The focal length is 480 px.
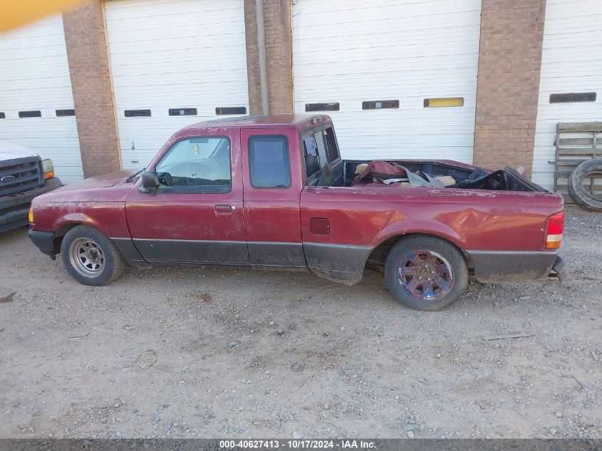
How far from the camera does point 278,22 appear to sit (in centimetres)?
827

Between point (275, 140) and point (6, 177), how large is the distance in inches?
175

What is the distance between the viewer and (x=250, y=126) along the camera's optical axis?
176 inches

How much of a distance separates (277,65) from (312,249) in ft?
16.8

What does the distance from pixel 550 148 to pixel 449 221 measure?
196 inches

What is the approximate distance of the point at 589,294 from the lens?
14.8ft

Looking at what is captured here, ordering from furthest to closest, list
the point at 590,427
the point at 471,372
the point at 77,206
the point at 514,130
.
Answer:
the point at 514,130, the point at 77,206, the point at 471,372, the point at 590,427

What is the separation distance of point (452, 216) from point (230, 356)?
213 cm

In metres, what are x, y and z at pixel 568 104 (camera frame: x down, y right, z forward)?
(-1.94, 4.28, 7.64)

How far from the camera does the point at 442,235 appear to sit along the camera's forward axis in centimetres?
402

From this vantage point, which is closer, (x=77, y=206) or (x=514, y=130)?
(x=77, y=206)

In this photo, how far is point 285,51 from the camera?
27.5 feet

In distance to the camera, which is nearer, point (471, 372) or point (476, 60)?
point (471, 372)

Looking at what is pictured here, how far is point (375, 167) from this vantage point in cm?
509

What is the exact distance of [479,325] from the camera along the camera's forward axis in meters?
4.05

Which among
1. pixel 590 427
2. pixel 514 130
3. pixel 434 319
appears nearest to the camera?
pixel 590 427

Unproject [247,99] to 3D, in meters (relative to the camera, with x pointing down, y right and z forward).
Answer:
(-2.35, -0.99, 8.90)

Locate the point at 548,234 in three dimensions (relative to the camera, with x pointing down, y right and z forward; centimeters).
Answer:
(7, 199, 383)

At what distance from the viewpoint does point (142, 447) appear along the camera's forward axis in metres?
2.84

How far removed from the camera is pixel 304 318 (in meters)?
4.34

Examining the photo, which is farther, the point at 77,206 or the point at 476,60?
the point at 476,60

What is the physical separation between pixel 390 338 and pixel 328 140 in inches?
93.3

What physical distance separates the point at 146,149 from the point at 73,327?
6.03m
